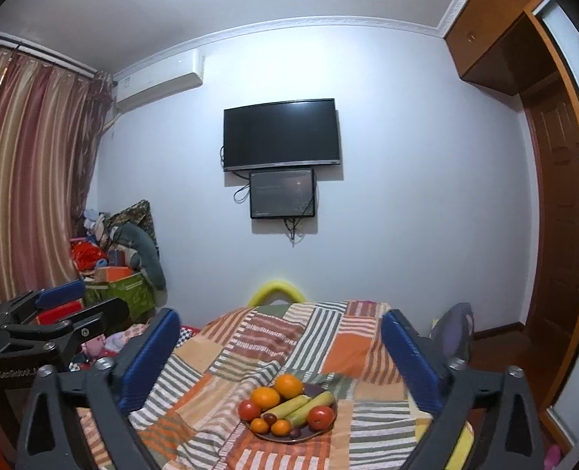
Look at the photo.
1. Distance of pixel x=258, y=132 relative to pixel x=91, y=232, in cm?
about 152.9 centimeters
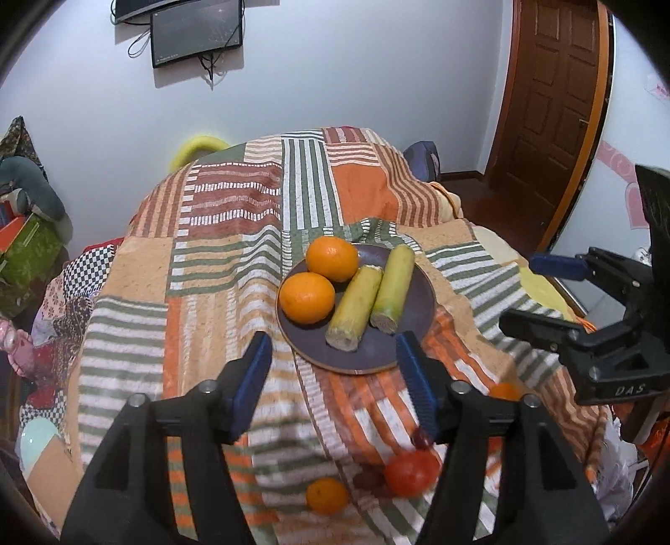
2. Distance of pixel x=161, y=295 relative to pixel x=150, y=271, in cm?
about 4.7 centimeters
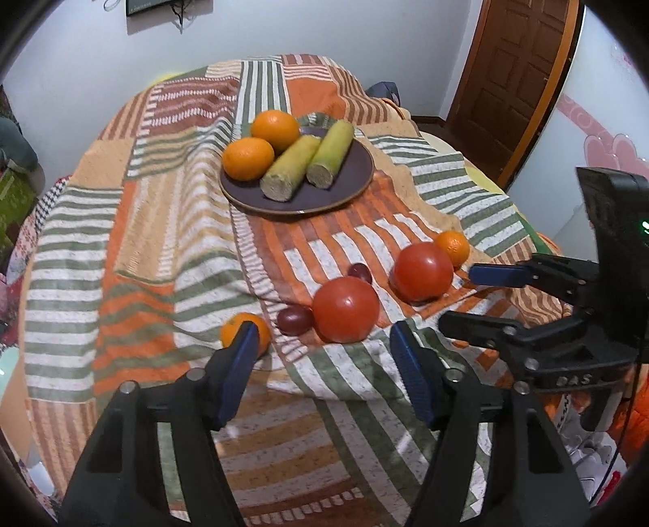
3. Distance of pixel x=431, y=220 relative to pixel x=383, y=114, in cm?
about 36.5 centimeters
